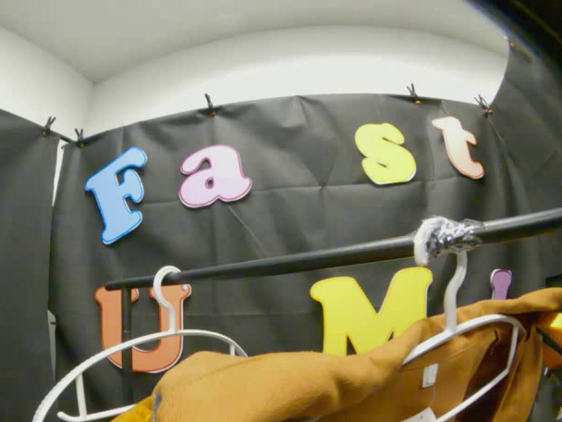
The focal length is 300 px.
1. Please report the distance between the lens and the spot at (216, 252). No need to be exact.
77 cm
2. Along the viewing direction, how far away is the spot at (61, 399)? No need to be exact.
52 cm
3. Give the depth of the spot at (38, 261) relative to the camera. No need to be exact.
65 cm
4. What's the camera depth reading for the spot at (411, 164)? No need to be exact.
85 cm
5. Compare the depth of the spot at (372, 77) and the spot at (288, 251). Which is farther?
the spot at (372, 77)
